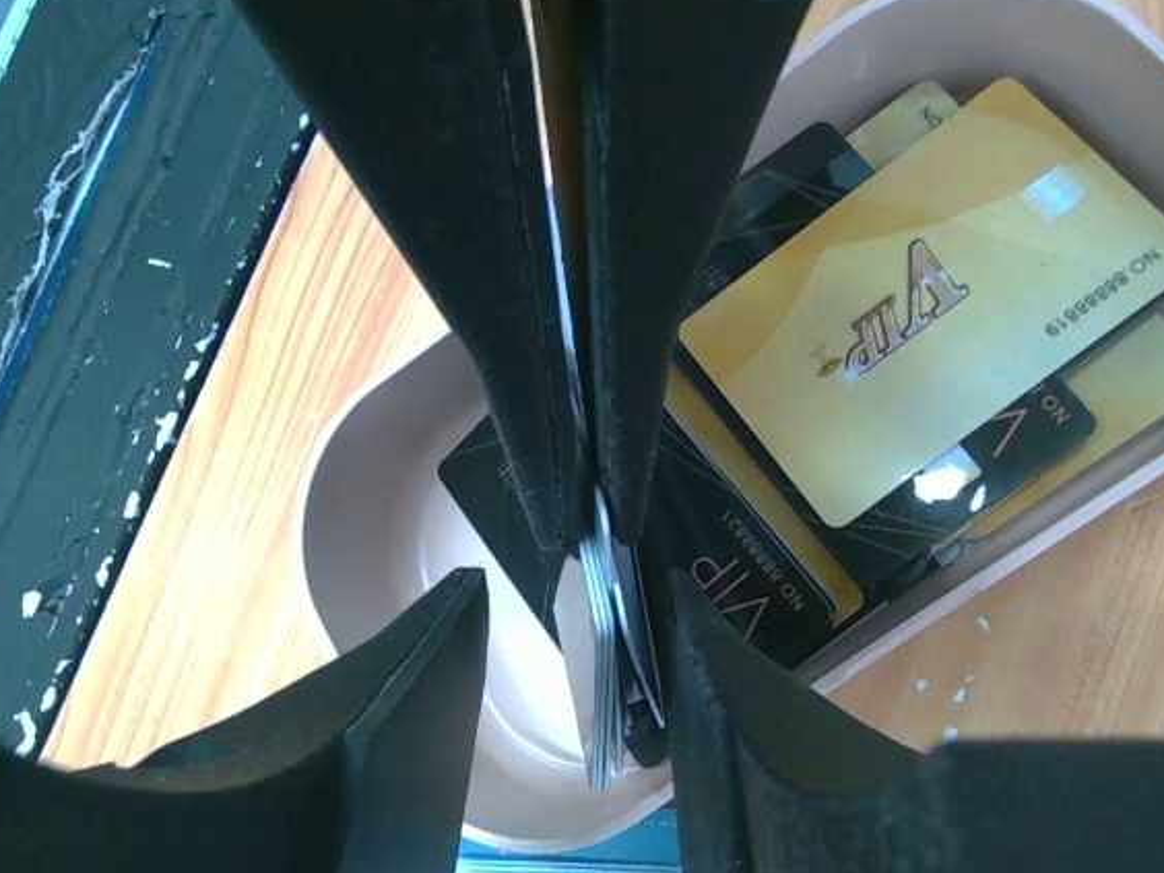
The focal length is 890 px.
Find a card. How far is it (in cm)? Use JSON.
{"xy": [995, 234], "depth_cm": 17.3}
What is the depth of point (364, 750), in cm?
7.8
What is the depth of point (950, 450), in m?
0.168
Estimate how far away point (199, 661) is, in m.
0.234
